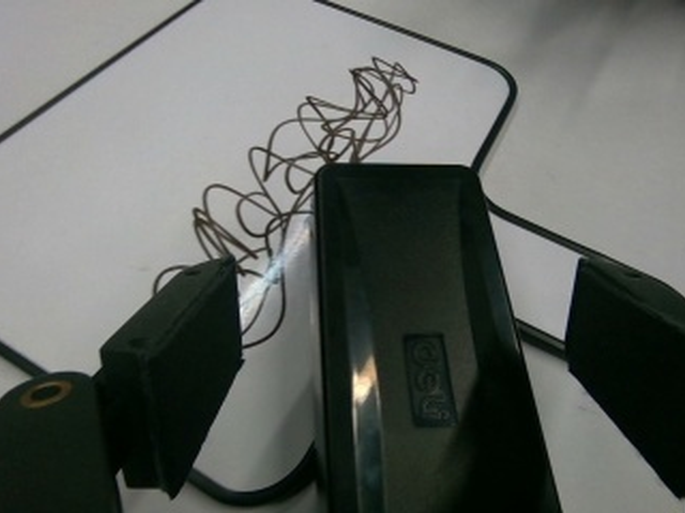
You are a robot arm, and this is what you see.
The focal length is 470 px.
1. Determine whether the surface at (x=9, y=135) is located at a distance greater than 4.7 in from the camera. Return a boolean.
True
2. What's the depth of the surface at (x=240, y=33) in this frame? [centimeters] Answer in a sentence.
The camera is separated from the surface at (x=240, y=33) by 22.1 cm.
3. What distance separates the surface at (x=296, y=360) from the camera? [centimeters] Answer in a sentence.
The estimated depth of the surface at (x=296, y=360) from the camera is 13.7 cm.
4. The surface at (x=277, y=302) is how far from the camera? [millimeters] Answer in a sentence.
Looking through the camera, the surface at (x=277, y=302) is about 146 mm away.
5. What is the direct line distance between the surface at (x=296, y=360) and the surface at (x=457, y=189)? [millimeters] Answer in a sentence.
The segment joining the surface at (x=296, y=360) and the surface at (x=457, y=189) has a length of 68 mm.
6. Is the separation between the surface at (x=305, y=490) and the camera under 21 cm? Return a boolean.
True
